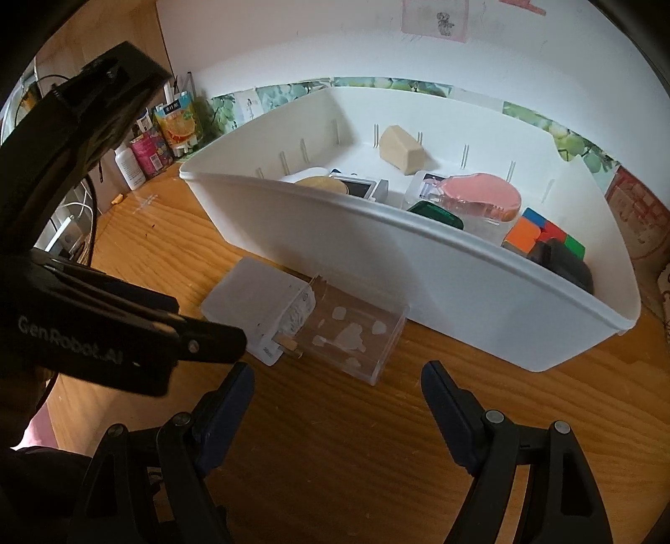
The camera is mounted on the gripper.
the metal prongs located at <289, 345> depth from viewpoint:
14.5 cm.
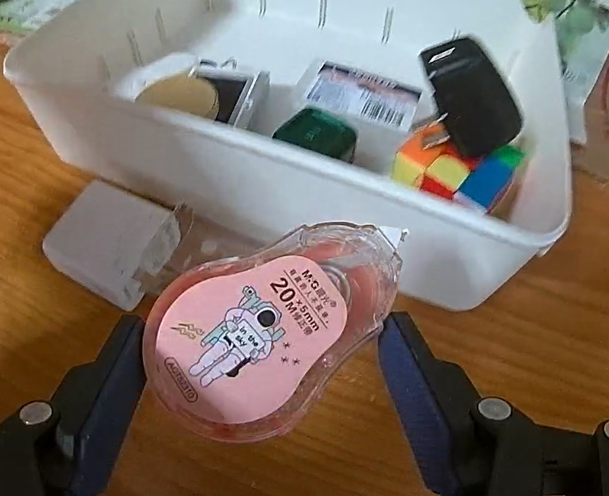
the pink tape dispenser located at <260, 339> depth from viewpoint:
10.8 cm.
